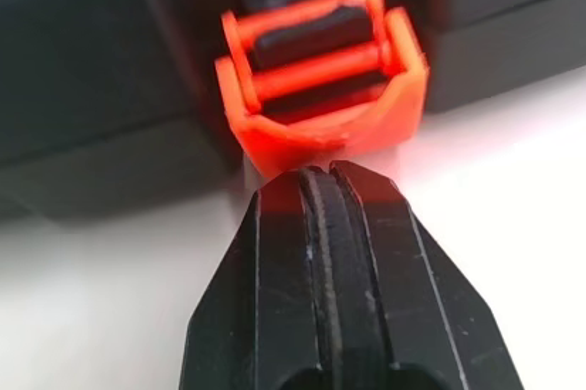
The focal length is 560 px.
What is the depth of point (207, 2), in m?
0.083
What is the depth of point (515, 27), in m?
0.088
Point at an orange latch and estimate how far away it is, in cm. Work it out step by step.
Pixel: (376, 117)
Edges: (224, 103), (419, 48)
Apparent size = sqrt((419 - 224)^2 + (103 - 48)^2) = 203 px
Actual size ≈ 2.8 cm
Depth = focal length * actual size / apparent size = 560 * 2.8 / 203 = 7.7 cm
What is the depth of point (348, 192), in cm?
7.3
